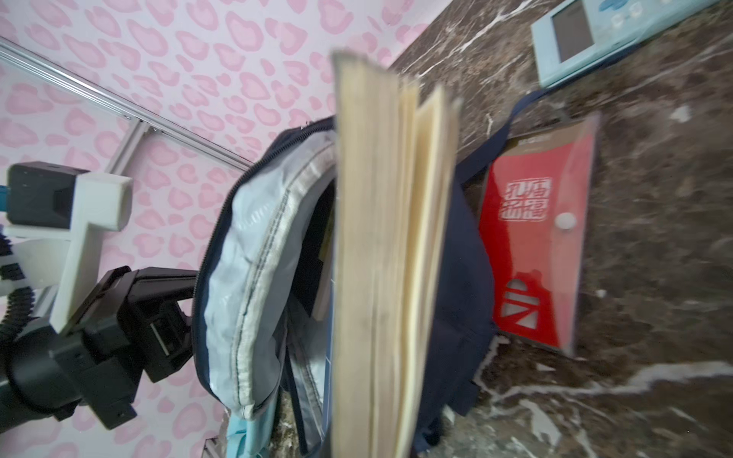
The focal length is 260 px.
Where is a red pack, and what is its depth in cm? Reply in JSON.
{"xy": [531, 254], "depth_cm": 20.3}
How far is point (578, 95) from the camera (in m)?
0.220
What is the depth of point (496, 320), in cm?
21.0
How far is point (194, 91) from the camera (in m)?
0.650
